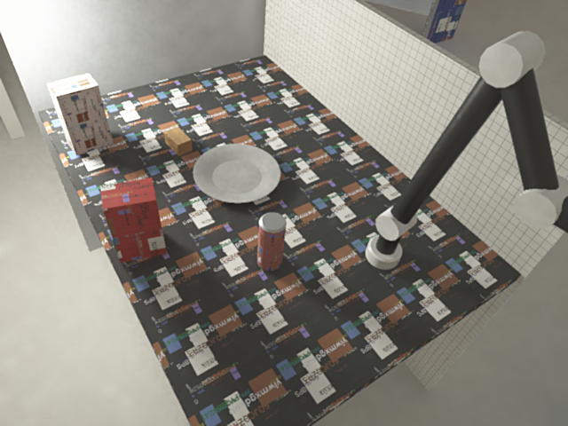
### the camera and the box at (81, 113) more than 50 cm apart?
Yep

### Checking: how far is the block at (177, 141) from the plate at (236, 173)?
17.6 cm

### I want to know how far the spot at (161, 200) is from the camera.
105.1 cm

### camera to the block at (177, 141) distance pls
114.4 cm

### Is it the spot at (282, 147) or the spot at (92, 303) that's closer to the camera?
The spot at (282, 147)

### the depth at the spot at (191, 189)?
108.3 cm

